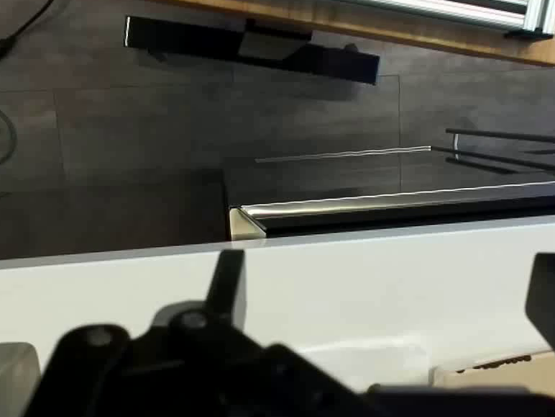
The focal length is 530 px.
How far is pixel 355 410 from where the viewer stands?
8.0 cm

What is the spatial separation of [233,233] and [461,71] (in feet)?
3.442

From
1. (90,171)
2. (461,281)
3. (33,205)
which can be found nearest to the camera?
(461,281)

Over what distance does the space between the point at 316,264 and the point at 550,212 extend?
0.345 meters

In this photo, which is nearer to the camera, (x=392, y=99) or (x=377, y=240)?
(x=377, y=240)

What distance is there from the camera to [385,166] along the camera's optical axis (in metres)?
1.087

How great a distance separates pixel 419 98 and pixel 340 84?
0.740 ft

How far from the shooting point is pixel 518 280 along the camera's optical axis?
64.0 cm

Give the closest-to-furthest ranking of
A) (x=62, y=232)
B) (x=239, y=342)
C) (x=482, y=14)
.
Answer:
1. (x=239, y=342)
2. (x=482, y=14)
3. (x=62, y=232)

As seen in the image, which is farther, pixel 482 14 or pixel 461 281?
pixel 461 281

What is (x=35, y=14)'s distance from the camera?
51.92 inches

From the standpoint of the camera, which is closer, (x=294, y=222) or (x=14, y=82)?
(x=294, y=222)

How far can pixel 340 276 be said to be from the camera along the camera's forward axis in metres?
0.618

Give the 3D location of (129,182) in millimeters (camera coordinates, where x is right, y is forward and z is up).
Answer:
(-395, 1413, 69)

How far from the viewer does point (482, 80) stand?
1461 mm

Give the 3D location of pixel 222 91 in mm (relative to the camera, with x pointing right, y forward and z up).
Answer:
(-145, 1397, 309)

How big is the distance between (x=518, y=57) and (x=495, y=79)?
37.42 inches

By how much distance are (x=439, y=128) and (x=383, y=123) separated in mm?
163

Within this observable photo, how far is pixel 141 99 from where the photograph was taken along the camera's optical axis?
138.0cm

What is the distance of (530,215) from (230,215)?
404mm

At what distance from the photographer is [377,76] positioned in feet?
4.663

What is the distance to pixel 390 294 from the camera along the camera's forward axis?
2.059 ft

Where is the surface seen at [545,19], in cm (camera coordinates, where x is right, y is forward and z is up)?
(29.4, 57.8, 20.8)
